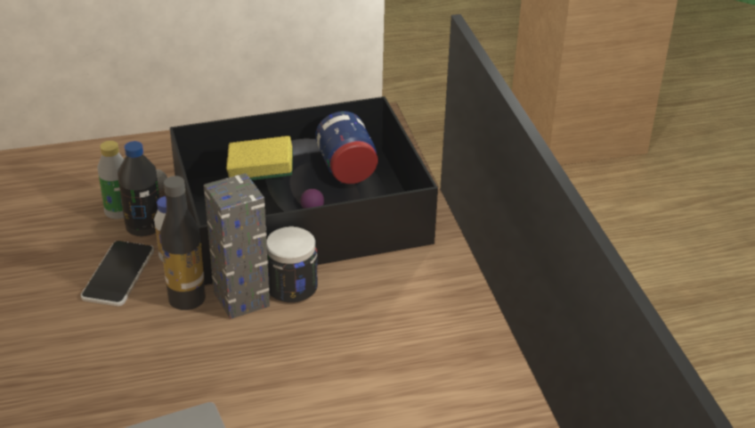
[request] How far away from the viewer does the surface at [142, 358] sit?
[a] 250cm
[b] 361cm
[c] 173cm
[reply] [c] 173cm
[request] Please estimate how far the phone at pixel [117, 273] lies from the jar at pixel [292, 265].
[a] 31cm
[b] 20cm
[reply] [a] 31cm
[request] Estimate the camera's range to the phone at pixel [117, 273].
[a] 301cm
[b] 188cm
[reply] [b] 188cm
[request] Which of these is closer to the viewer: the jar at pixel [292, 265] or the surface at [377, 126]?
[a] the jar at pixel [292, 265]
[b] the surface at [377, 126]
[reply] [a] the jar at pixel [292, 265]
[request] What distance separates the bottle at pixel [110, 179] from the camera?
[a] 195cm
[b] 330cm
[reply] [a] 195cm
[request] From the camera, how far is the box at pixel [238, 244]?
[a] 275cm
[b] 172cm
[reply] [b] 172cm
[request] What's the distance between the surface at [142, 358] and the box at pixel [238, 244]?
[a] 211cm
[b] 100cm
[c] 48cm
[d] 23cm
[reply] [d] 23cm
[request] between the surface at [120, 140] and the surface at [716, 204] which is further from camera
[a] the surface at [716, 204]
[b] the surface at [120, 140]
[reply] [a] the surface at [716, 204]
